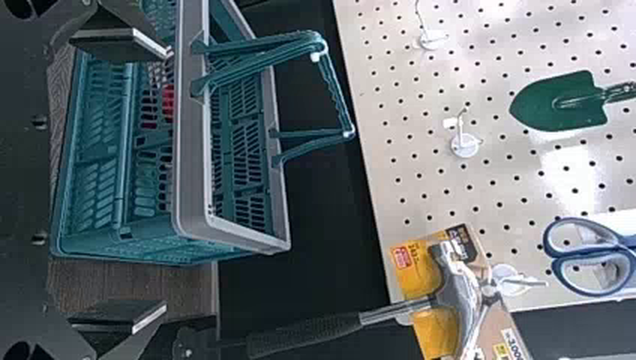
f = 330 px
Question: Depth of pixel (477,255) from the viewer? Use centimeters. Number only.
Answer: 33.3

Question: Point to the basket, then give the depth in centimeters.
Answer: (191,150), 27.4 cm

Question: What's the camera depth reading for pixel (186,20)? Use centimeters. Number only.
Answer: 33.0

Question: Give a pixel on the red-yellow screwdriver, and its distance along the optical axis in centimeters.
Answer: Can't see any red-yellow screwdriver.

